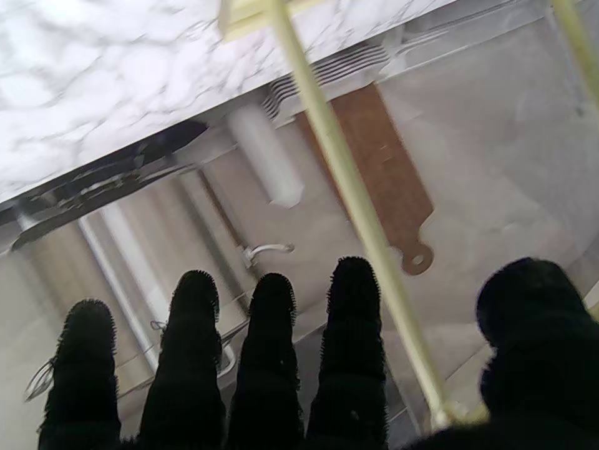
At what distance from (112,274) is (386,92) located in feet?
1.694

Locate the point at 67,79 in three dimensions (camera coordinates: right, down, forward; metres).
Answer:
(-0.165, -0.104, 0.223)

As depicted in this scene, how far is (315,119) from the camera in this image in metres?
0.253

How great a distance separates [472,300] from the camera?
0.594 m

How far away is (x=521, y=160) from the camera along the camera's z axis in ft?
2.292

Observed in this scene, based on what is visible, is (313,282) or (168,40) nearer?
(168,40)

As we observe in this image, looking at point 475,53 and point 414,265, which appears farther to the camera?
point 475,53

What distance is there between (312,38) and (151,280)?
36.6 centimetres

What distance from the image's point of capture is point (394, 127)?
1.941 ft

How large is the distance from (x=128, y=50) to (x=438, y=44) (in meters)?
0.598

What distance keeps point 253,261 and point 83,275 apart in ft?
0.736

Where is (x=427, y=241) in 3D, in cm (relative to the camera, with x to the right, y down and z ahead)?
(20.2, 2.7, 57.9)

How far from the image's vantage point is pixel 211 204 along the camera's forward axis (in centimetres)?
46.7

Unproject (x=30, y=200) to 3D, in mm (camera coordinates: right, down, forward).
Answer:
(-337, -30, 386)

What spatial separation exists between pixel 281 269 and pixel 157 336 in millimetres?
189

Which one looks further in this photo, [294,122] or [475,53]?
[475,53]

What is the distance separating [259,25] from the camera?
0.900ft

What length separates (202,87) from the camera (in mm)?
370

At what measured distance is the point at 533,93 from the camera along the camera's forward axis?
0.753m

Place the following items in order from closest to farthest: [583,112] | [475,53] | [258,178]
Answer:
[258,178] < [475,53] < [583,112]

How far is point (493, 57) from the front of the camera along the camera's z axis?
28.20 inches

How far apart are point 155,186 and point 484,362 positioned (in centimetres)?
58.0

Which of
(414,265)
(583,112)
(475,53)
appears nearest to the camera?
(414,265)
